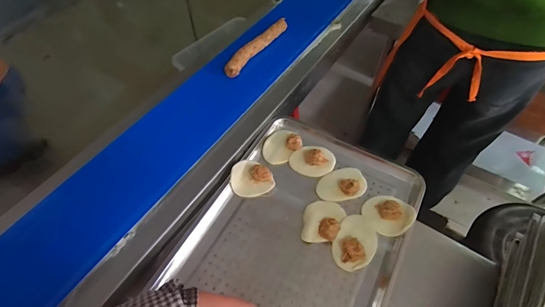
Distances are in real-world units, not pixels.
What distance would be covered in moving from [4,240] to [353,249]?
0.659 meters

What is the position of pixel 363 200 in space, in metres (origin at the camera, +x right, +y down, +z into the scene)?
(0.201, 0.104, 0.678)

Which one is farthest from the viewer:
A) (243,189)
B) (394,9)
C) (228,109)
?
(394,9)

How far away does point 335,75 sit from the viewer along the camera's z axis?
1.777 metres

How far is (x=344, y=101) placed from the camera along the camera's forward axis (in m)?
1.819

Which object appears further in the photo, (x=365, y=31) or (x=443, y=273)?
(x=365, y=31)

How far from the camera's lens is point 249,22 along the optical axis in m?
1.023

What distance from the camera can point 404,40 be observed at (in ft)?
3.011

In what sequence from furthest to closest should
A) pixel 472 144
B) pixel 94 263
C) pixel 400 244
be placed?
pixel 472 144, pixel 400 244, pixel 94 263

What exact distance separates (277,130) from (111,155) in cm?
39.1

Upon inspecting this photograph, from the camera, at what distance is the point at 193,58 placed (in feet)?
3.948

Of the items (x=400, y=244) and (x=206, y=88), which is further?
(x=206, y=88)

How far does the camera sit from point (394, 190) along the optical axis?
685mm

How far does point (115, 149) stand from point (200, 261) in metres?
0.331

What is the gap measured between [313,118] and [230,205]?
4.292 ft

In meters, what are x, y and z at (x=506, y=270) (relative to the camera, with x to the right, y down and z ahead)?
(0.433, 0.216, 0.568)

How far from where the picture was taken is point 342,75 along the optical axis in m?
1.774

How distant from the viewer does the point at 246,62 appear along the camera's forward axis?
859 mm

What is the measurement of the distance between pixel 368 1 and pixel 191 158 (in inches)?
34.82

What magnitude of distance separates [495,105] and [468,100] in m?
0.083

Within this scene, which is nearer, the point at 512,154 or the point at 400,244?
the point at 400,244

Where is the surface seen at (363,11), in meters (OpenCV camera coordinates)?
(0.321, -0.502, 1.082)

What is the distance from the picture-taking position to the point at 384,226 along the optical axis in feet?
2.077
